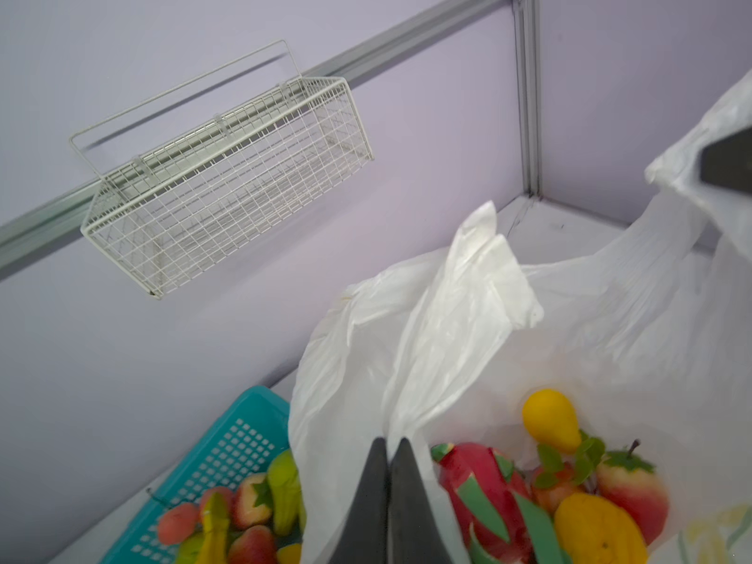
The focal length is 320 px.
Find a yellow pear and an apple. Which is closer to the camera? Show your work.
Yellow pear: at (548, 419), depth ≈ 35.5 cm
Apple: at (634, 488), depth ≈ 28.1 cm
Compare the depths: 28.1 < 35.5
Closer to the camera: apple
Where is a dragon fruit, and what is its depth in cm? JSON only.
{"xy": [478, 482], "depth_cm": 30.6}
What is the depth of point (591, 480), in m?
0.319
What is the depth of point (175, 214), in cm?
41.4
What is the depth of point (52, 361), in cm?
42.2
